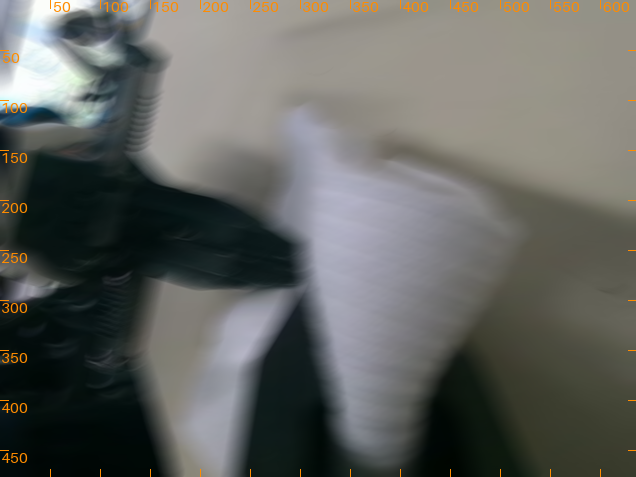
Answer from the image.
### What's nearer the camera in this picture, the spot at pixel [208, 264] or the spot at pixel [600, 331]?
the spot at pixel [600, 331]

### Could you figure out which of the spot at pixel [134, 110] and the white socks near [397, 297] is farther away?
the spot at pixel [134, 110]

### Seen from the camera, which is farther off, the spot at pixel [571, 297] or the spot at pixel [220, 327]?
the spot at pixel [220, 327]

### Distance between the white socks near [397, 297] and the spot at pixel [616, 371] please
5 cm

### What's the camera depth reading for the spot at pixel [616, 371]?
7 cm

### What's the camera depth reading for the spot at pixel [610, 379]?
7 cm

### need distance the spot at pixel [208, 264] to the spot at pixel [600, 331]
11 cm

